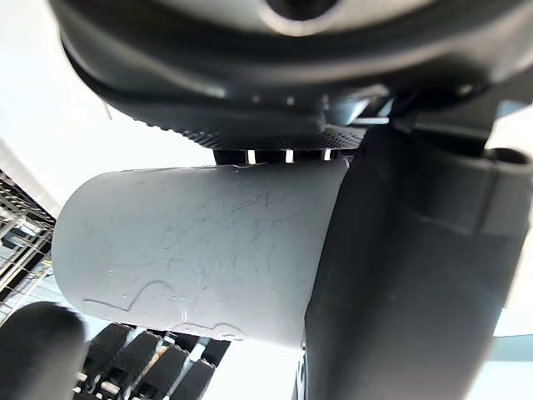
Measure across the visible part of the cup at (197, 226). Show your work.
True span ≈ 5.7 cm
Opposite edges: (185, 332), (204, 167)
Apparent span = √((204 − 185)² + (332 − 167)²) = 166 px
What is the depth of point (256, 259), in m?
0.07
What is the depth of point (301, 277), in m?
0.07
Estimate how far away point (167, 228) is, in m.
0.08
